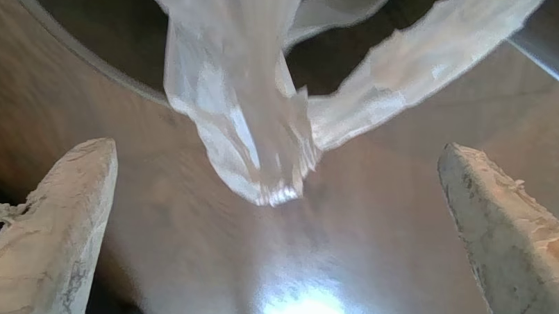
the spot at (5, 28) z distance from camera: 46.9cm
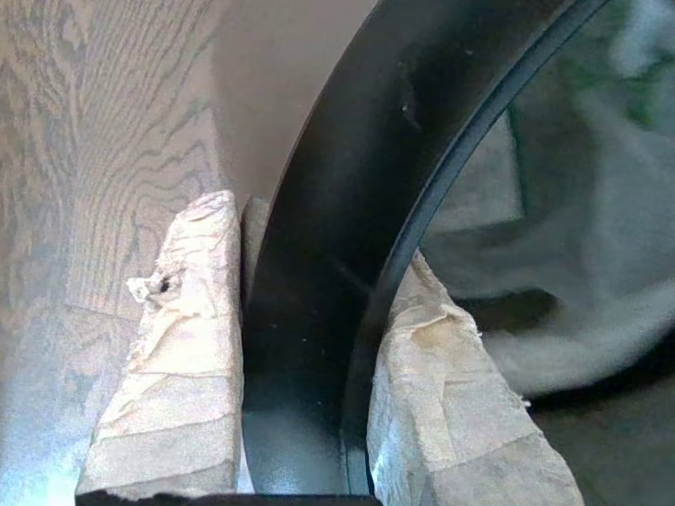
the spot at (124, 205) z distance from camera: 56.6cm
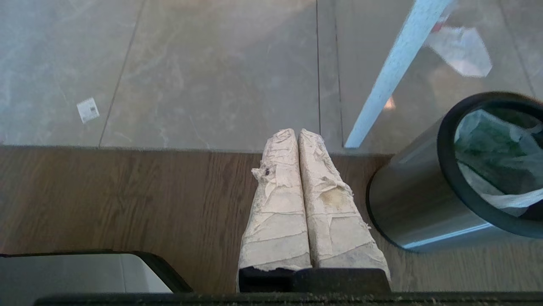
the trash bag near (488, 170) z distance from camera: 51.5cm
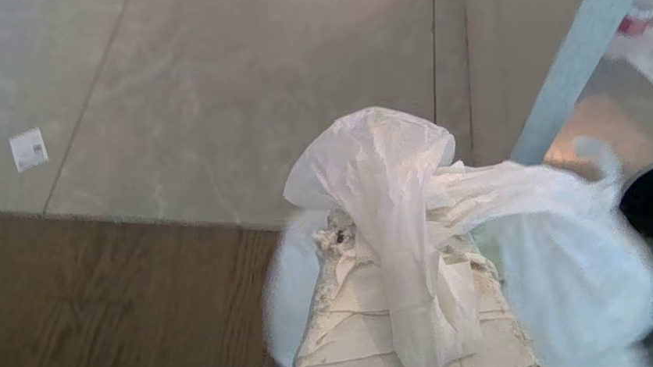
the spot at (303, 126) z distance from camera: 88.5cm
